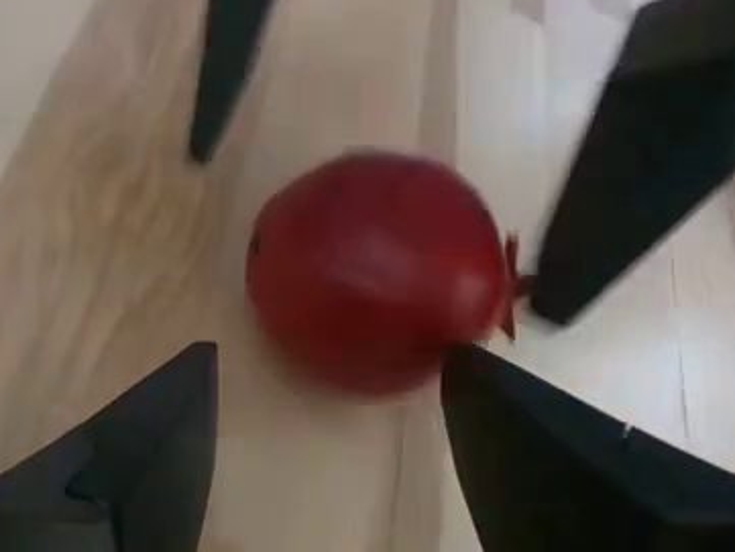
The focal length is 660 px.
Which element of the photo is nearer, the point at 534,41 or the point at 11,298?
the point at 11,298

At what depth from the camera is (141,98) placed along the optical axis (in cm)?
14.6

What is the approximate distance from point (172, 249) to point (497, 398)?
0.078m

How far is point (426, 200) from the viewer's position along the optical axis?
0.378ft

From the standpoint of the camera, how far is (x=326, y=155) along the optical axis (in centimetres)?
16.6

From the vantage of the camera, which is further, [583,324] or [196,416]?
[583,324]

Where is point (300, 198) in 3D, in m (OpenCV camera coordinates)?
(-0.012, -0.014, 0.114)

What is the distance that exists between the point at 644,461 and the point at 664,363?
138mm

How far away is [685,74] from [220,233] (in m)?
0.092

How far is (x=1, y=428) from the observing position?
10.8 cm

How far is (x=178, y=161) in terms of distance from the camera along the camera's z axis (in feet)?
0.473

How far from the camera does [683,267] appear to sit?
0.715 ft

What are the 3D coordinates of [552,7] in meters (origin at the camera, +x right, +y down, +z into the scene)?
(0.065, -0.096, 0.242)

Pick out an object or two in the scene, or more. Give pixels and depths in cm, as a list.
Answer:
- fruit (377, 271): 11.0 cm

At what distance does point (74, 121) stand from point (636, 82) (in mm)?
111

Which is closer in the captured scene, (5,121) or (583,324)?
(5,121)

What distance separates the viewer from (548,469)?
0.251 ft

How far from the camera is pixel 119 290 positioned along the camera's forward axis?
127 mm
